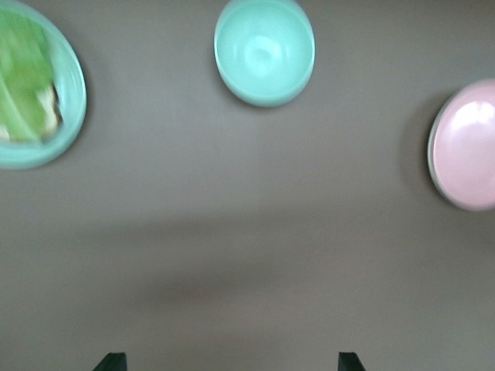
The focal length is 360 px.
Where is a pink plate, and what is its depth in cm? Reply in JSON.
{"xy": [481, 147], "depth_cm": 59.3}
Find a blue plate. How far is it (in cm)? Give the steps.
Position in the image: (264, 39)
Edges: (215, 53), (314, 53)
Size in the image = 314 − 215 = 99 px
Physical size ≈ 13.5 cm
Depth = focal length × physical size / size in the image = 360 × 13.5 / 99 = 49.1 cm
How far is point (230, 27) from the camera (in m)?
0.486
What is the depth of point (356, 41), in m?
0.537
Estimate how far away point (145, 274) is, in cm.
55.5
